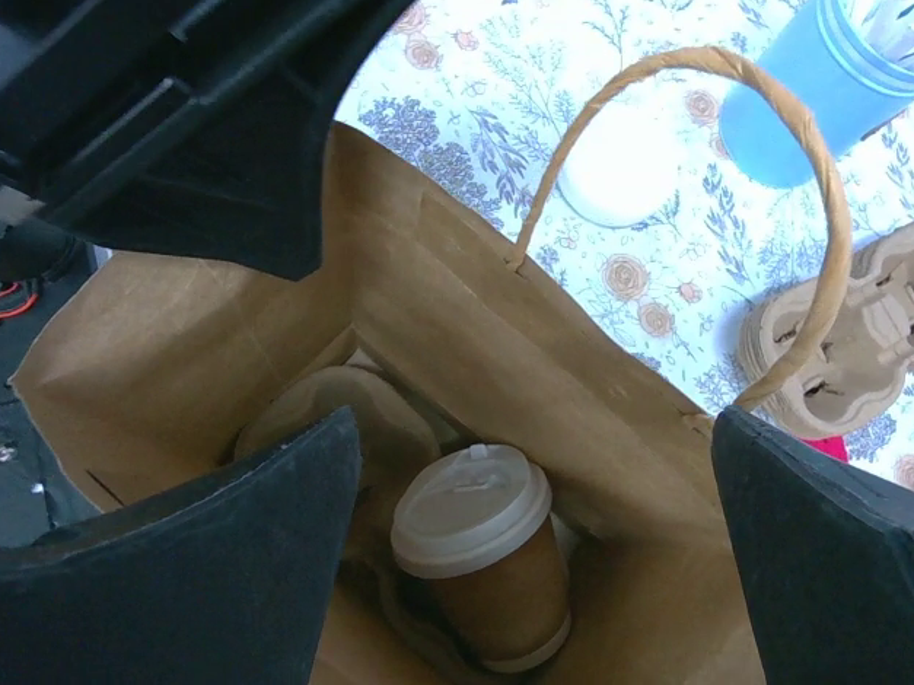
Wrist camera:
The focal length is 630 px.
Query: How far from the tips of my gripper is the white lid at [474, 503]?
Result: roughly 0.182 m
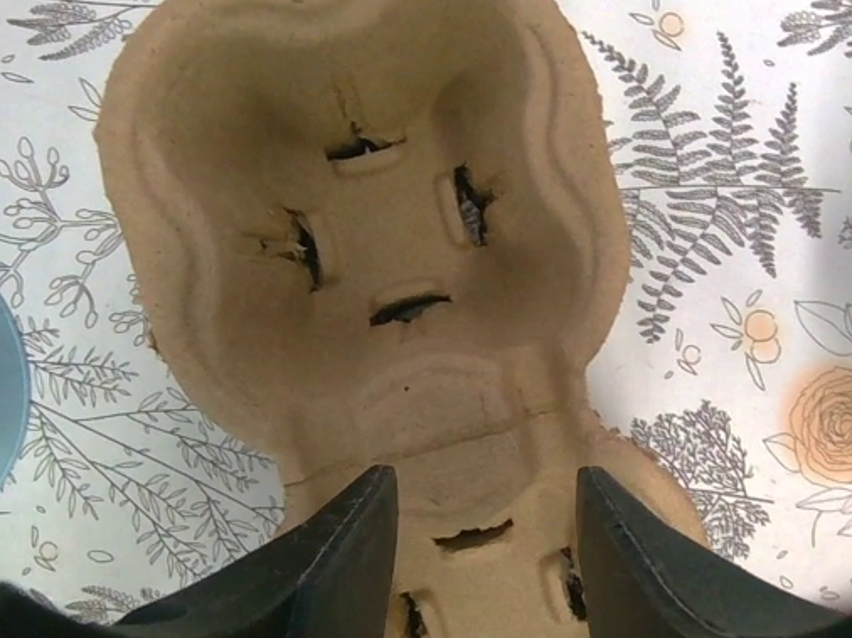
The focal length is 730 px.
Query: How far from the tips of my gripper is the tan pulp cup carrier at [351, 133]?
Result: roughly 0.093 m
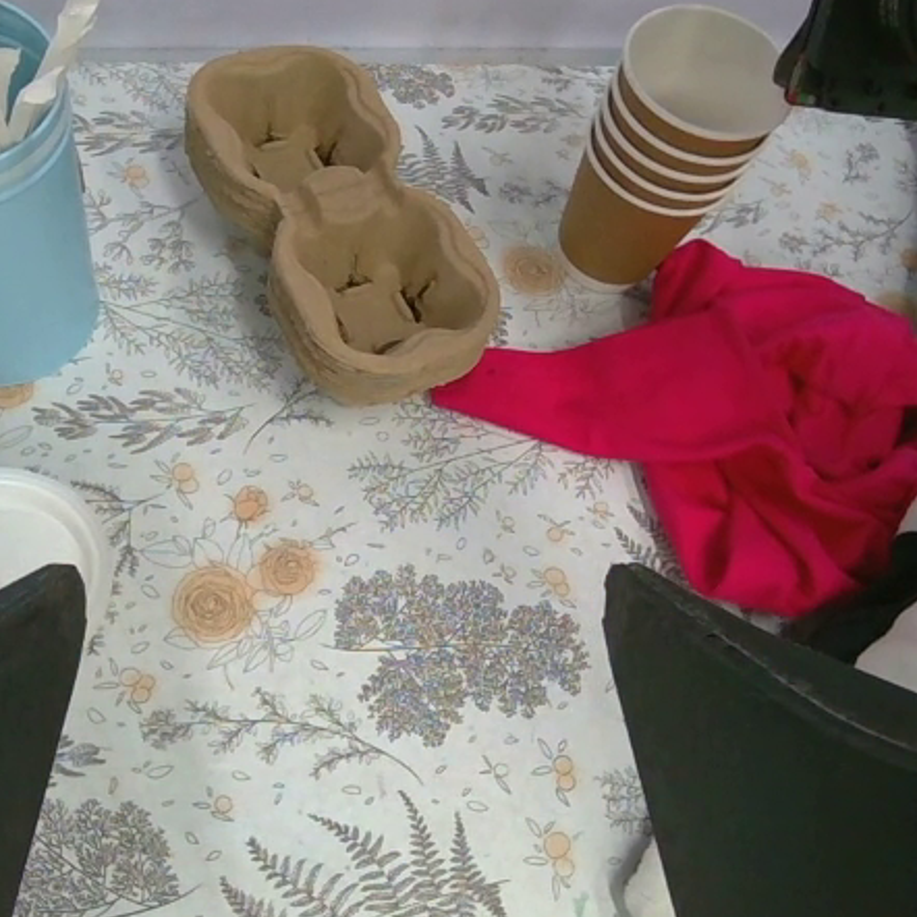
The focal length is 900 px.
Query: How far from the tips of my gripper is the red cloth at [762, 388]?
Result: roughly 0.412 m
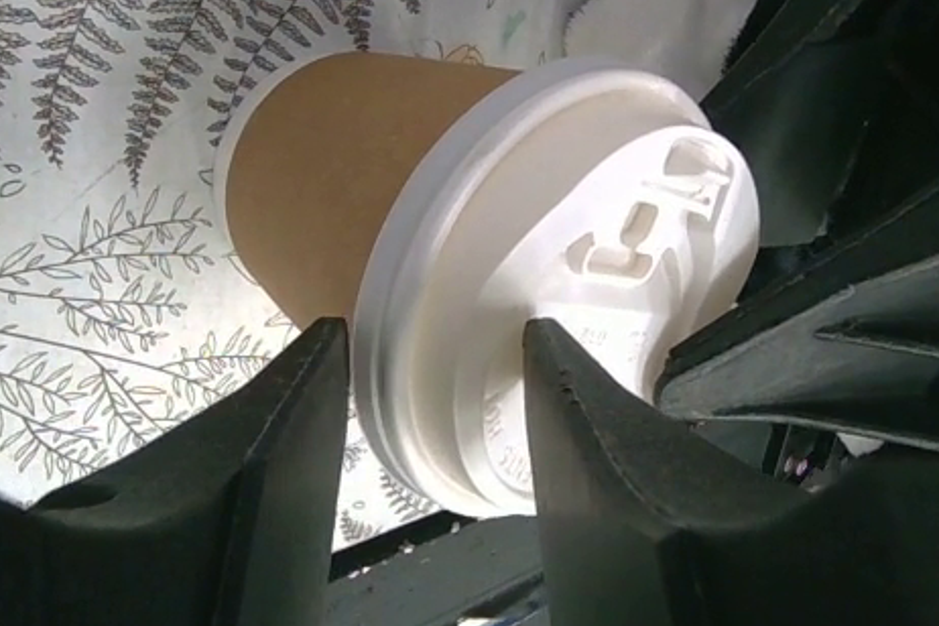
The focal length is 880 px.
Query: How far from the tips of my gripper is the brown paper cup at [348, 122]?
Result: roughly 0.046 m
